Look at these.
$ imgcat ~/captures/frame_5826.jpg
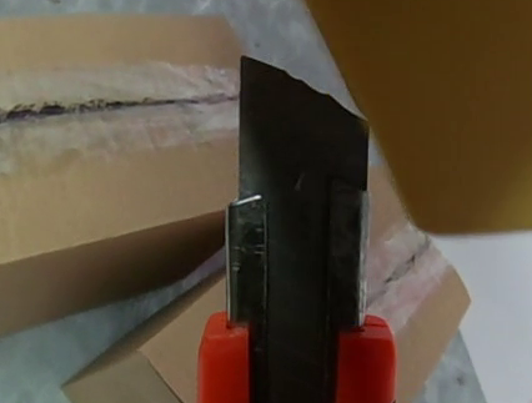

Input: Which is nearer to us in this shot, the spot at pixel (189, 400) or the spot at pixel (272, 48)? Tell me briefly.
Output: I'd say the spot at pixel (189, 400).
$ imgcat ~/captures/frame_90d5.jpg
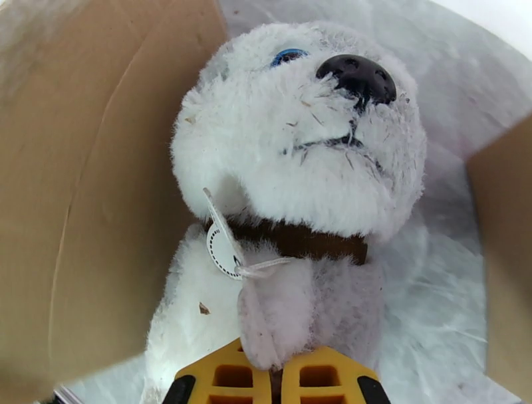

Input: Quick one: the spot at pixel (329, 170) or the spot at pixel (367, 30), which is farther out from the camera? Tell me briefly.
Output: That's the spot at pixel (367, 30).
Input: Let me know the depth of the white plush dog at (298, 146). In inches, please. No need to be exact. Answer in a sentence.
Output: The camera is 3 inches from the white plush dog at (298, 146).
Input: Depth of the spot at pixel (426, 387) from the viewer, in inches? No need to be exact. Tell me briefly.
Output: Approximately 7 inches.
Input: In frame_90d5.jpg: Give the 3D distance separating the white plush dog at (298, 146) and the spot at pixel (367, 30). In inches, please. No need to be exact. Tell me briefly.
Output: About 11 inches apart.
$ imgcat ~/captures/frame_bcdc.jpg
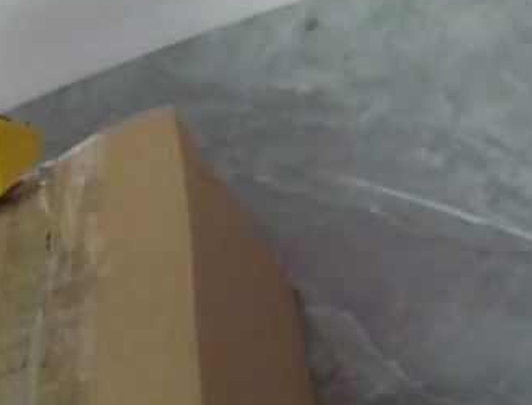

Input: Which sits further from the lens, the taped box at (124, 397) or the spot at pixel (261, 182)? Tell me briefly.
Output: My answer is the spot at pixel (261, 182).
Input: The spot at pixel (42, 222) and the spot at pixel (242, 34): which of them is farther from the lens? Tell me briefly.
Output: The spot at pixel (242, 34), by depth.
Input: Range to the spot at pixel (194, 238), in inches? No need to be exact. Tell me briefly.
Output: The spot at pixel (194, 238) sits about 10 inches away.
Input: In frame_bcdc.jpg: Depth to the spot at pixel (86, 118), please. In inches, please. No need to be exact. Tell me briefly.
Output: 24 inches from the camera.
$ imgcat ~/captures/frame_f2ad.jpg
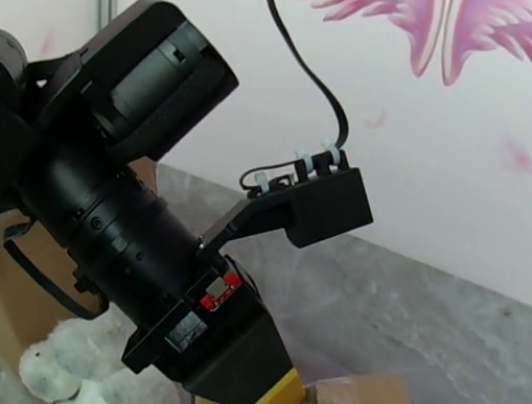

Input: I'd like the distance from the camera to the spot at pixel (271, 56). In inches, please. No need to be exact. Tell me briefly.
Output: The depth is 25 inches.
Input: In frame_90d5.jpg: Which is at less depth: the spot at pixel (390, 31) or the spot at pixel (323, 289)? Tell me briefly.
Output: I'd say the spot at pixel (323, 289).
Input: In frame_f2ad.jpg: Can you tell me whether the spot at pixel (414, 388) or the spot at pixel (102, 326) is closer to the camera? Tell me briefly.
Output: Pretty sure it's the spot at pixel (102, 326).
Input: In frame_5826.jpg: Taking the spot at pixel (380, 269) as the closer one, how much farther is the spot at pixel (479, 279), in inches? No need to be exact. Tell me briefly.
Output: The spot at pixel (479, 279) sits 11 inches further back.
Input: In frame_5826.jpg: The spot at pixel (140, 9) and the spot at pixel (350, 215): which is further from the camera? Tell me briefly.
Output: Probably the spot at pixel (140, 9).
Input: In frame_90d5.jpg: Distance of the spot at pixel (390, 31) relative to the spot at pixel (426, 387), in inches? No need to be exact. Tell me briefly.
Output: 15 inches
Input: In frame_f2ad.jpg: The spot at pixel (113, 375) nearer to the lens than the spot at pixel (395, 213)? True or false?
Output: True
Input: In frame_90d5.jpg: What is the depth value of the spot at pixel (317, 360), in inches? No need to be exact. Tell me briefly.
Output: It's about 3 inches away.
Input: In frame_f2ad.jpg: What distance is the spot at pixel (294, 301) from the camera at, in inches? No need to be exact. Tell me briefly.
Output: Close to 21 inches.
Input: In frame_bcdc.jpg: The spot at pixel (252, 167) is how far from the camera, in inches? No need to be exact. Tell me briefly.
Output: It's about 20 inches away.
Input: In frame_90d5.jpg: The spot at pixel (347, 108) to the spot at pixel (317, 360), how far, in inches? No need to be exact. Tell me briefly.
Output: 3 inches or so.
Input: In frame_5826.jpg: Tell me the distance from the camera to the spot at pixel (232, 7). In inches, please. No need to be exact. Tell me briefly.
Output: The depth is 25 inches.
